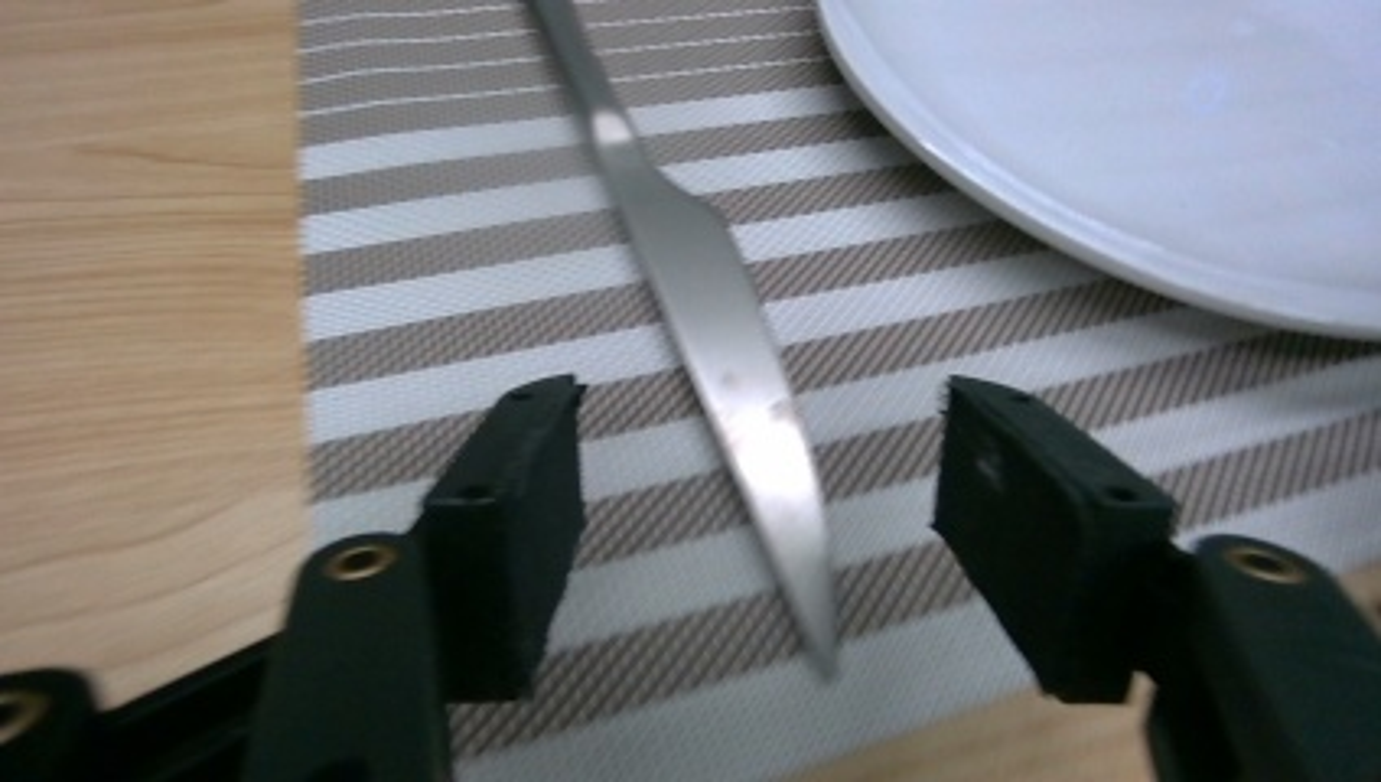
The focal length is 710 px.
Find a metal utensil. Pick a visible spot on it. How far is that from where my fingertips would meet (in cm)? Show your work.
Where the fingertips would meet: pixel (751, 438), depth ≈ 11.4 cm
Metal utensil: pixel (679, 232), depth ≈ 15.2 cm
Ahead = object depth - fingertip depth = 15.2 - 11.4 = 3.8 cm
Right of the fingertips ≈ -1.2 cm
Down from the fingertips ≈ -4.2 cm
Distance = √(ahead² + right² + down²) = √(3.8² + (-1.2)² + (-4.2)²) = 5.8 cm
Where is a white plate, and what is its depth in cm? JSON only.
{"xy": [1157, 125], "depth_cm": 18.6}
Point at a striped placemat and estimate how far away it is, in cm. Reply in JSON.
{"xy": [477, 294], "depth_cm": 14.3}
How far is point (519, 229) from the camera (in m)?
0.153
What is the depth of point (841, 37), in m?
0.170
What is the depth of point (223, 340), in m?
0.132
